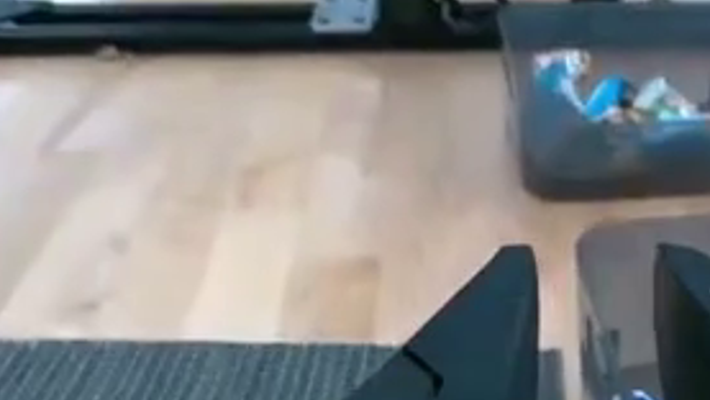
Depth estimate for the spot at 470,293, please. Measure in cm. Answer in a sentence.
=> Relative to the camera, the spot at 470,293 sits at a depth of 9.0 centimeters.
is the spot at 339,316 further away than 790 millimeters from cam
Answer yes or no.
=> no
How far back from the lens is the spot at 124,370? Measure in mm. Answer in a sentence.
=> The camera is separated from the spot at 124,370 by 415 millimeters.
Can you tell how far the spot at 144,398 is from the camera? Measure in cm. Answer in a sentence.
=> The distance from the camera to the spot at 144,398 is 40.0 centimeters.
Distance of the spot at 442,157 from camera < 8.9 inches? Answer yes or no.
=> no
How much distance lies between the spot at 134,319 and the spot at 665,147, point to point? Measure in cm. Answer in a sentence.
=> A string stretched from the spot at 134,319 to the spot at 665,147 would measure 30.9 centimeters.
